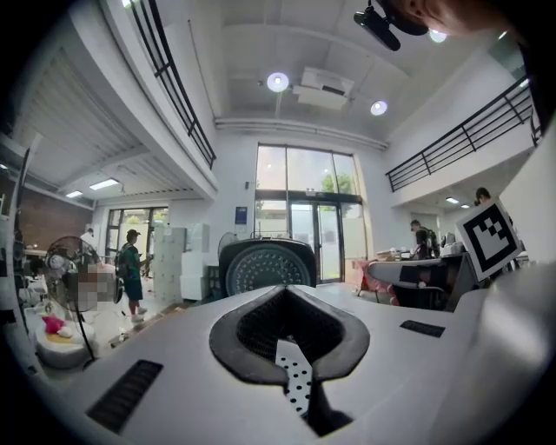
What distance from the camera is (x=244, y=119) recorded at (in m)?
3.187

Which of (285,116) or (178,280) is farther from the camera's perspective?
(285,116)

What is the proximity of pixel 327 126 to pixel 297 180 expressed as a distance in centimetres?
231.7

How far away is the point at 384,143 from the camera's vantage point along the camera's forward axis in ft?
12.719

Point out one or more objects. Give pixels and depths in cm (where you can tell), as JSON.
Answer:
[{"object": "tray", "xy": [297, 379]}, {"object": "lid", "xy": [266, 266], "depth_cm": 33.4}]

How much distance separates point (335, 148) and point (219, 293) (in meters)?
5.470

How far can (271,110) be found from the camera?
3727mm

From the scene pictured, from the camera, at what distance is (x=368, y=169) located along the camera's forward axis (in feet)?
13.413

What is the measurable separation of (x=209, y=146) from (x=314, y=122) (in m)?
3.398

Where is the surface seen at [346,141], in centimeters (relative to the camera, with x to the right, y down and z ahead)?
(228.8, -292.0, 407.3)

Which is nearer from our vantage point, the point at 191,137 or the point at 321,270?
the point at 191,137

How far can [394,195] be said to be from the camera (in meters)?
3.757

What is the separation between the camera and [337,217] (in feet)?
12.752

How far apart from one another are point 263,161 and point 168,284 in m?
4.119

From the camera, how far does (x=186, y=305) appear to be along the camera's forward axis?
83.81 inches

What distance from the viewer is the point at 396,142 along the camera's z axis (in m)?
3.478

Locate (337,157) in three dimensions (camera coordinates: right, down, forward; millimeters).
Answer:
(1979, -2327, 4314)

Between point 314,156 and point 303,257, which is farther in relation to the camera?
point 314,156
